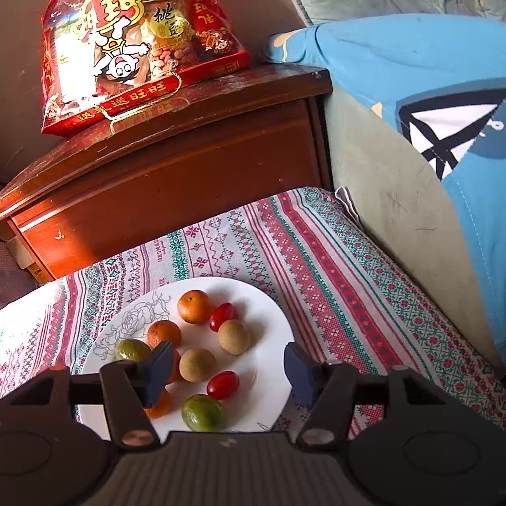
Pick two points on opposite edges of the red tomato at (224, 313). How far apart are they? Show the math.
Actual size ≈ 2.7 cm
Edge pixels: (209, 324), (234, 308)
Size in pixels = √((234 - 209)² + (324 - 308)²) = 30 px
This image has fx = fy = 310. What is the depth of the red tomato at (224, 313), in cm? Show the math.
Distance = focal length · actual size / size in pixels = 310 · 2.7 / 30 = 27.9 cm
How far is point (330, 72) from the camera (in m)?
0.276
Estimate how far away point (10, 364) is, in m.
0.331
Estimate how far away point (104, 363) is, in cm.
27.7
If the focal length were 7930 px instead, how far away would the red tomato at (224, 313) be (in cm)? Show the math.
Distance = focal length · actual size / size in pixels = 7930 · 2.7 / 30 = 713.7 cm
